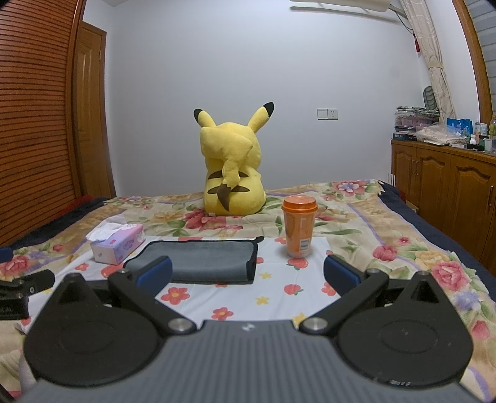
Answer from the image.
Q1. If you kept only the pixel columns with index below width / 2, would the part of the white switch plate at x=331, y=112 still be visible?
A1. no

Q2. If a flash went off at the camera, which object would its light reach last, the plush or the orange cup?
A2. the plush

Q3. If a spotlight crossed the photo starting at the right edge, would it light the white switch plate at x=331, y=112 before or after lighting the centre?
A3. before

